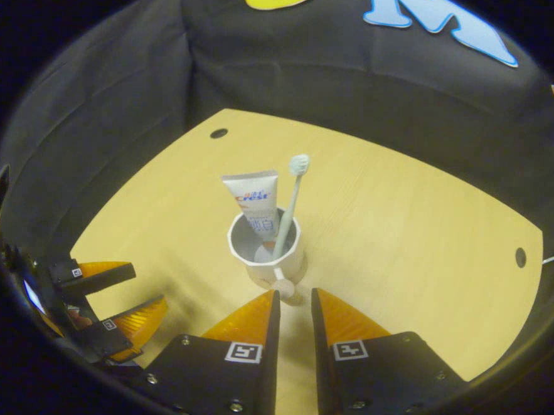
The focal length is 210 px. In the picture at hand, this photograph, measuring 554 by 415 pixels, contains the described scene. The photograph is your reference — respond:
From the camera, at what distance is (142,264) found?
32.5 centimetres

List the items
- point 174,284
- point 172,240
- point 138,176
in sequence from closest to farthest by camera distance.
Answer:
1. point 174,284
2. point 172,240
3. point 138,176

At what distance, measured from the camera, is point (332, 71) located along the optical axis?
393 millimetres

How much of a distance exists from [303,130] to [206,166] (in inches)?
11.33

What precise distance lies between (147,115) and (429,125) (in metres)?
1.131

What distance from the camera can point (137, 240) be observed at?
14.20 inches

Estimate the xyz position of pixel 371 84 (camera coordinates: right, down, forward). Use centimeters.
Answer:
(21.9, -33.8, 35.7)

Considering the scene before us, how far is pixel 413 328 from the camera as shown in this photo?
19.3 centimetres

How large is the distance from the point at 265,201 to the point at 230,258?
0.646 feet

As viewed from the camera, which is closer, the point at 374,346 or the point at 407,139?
the point at 374,346

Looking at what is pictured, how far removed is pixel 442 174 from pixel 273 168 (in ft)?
1.354

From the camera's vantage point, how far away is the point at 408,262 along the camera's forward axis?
0.262 meters

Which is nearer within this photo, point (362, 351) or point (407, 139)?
point (362, 351)

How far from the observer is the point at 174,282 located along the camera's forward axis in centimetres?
29.9

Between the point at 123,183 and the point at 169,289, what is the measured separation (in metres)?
0.874

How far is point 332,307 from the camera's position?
11.2 cm

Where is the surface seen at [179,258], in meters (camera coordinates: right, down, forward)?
(-0.182, 0.106, 0.329)

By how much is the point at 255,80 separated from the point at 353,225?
2.044 feet

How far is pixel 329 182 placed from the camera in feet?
1.293

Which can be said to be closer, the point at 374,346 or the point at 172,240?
the point at 374,346

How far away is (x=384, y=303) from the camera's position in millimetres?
234

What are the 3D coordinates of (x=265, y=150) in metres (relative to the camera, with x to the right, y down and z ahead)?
(-0.030, -0.162, 0.489)

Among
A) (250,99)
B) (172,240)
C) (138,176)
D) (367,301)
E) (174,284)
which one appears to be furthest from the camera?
(250,99)
